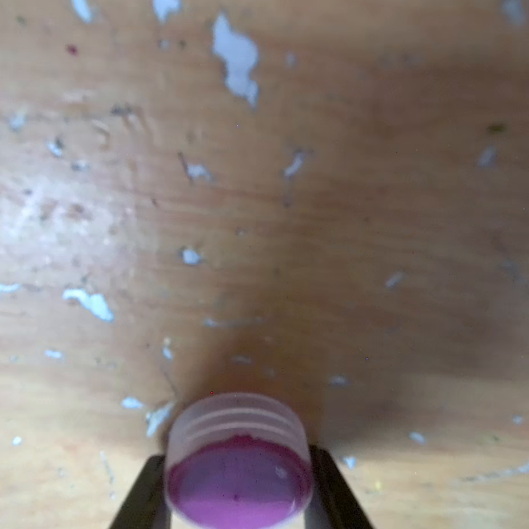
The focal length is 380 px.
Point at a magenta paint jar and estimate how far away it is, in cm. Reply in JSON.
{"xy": [239, 481], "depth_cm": 7.8}
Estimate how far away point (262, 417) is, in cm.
8.0
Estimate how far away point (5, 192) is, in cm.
6.5
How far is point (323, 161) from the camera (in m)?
0.062
